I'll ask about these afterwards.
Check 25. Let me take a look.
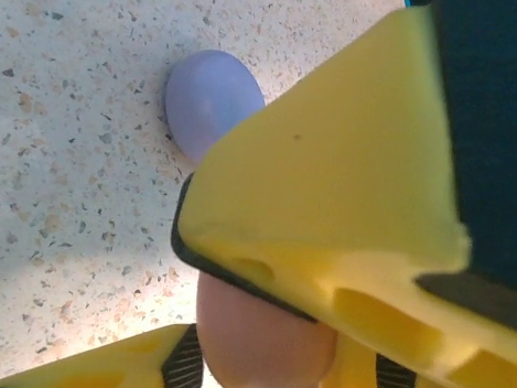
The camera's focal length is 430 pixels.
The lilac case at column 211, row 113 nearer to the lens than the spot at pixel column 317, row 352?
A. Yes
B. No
B
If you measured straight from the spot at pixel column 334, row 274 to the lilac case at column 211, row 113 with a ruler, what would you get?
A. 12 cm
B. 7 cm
A
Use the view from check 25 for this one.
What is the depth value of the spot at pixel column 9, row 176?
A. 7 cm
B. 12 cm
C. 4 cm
B
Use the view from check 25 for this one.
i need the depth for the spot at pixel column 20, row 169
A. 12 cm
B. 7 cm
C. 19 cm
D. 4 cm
A
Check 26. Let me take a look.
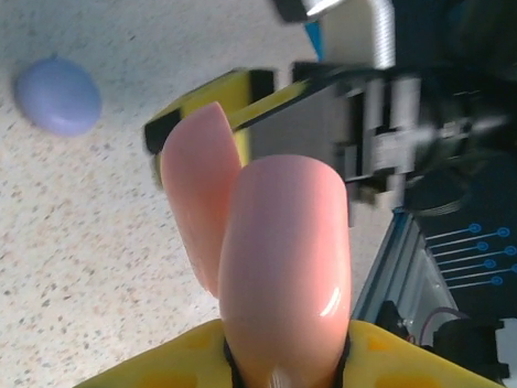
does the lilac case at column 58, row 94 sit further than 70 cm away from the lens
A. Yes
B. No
B
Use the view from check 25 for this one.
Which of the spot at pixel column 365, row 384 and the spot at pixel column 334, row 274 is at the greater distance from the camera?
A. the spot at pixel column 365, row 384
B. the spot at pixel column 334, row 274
A
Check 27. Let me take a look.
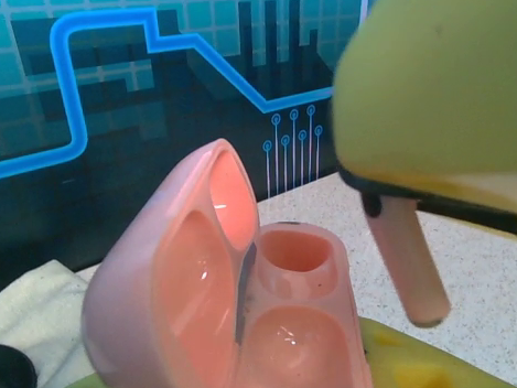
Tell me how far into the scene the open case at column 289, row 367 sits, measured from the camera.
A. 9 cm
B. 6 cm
B
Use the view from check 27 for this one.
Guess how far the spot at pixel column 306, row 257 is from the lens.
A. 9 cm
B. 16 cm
A
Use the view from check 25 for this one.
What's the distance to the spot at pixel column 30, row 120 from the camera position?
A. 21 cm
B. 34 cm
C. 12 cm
C
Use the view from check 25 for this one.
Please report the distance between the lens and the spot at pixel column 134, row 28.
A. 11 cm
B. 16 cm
B
